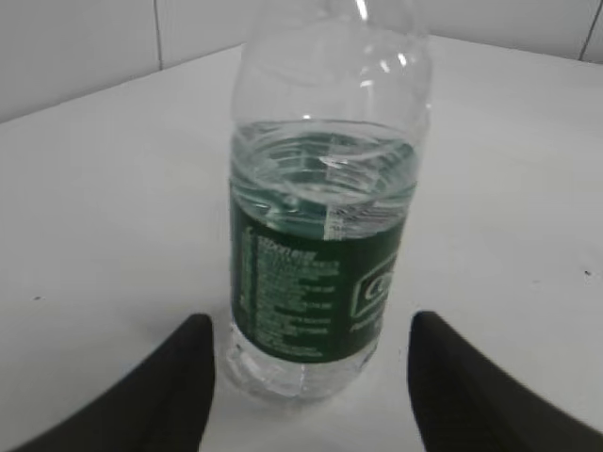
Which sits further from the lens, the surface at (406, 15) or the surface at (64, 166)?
surface at (406, 15)
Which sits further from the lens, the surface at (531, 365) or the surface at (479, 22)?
surface at (479, 22)
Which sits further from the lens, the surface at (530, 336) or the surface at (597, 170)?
surface at (597, 170)
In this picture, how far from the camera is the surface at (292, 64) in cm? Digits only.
50.8
